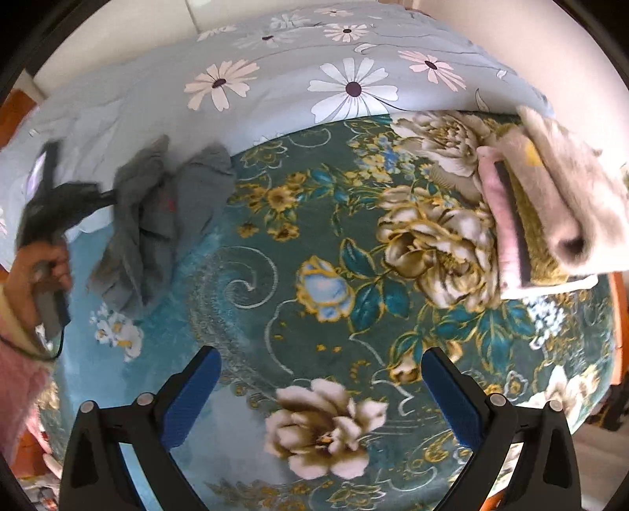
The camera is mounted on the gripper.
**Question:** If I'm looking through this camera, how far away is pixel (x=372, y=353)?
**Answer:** About 294 mm.

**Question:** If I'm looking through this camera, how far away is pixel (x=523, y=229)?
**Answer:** About 259 mm.

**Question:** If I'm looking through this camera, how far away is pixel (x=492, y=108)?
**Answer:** About 357 mm.

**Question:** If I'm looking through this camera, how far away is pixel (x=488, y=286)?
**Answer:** About 298 mm.

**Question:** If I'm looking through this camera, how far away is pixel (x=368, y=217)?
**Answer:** About 336 mm.

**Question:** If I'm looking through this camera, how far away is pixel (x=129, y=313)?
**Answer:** About 305 mm.

